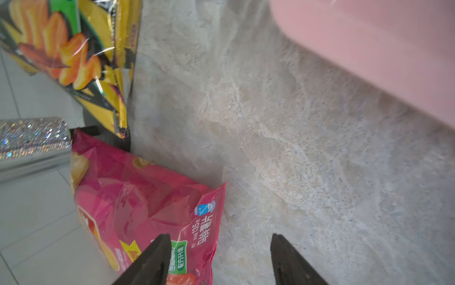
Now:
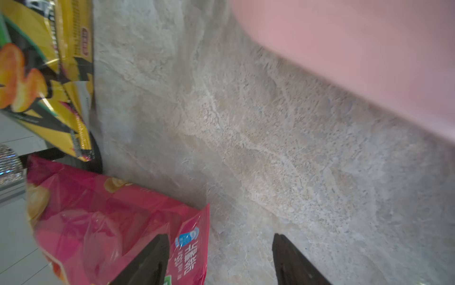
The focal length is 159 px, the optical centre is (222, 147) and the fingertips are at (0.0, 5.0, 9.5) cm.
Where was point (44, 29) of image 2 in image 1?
[106, 23]
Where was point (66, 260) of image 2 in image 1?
[99, 219]
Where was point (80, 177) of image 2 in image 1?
[113, 152]
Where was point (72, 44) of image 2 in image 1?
[124, 36]
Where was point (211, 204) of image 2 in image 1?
[227, 185]
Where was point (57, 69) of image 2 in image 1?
[111, 56]
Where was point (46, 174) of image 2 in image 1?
[87, 146]
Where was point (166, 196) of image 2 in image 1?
[185, 176]
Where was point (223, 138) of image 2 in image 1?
[243, 126]
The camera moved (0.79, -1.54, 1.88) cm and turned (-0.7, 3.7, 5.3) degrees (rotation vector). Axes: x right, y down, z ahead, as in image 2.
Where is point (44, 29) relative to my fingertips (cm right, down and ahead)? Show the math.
Same point in image 1: (106, 23)
Lens distortion: small
With the camera's turn undone = (106, 23) rotated by (0.7, -3.7, -5.3) degrees = (76, 25)
Shift in x = 76 − 44 = 32 px
Pixels from centre = 76 − 222 = -146 px
Depth = (focal length × move right − pixels from centre × move ahead) ÷ shift = (159 × 0.79 − (-146) × 1.88) ÷ 32 = (125.61 − (-274.48)) ÷ 32 = 400.09 ÷ 32 = 12.5 cm
Right of the camera ≈ -14.0 cm
Down from the camera ≈ -8.8 cm
From the fingertips = (right, down, depth) − fingertips = (-14.0, -8.8, 12.5) − (0.0, 5.0, 9.5) = (-14.0, -13.8, 3.0) cm
Is that point where the fingertips would close? no
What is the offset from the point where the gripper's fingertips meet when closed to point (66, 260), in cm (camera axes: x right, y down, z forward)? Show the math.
Same point in image 1: (99, 219)
Lens distortion: small
With the camera's turn undone = (99, 219) rotated by (0.7, -3.7, -5.3) degrees = (90, 232)
Shift in y = 232 − 260 = -28 px
Pixels from centre = 232 − 147 = 85 px
Depth = (focal length × move down − pixels from centre × move ahead) ÷ shift = (159 × (-1.54) − 85 × 1.88) ÷ (-28) = (-244.86 − 159.8) ÷ (-28) = -404.66 ÷ (-28) = 14.5 cm
Right of the camera ≈ -14.3 cm
Down from the camera ≈ 9.6 cm
From the fingertips = (right, down, depth) − fingertips = (-14.3, 9.6, 14.5) − (0.0, 5.0, 9.5) = (-14.3, 4.6, 5.0) cm
Is that point where the fingertips would close? no
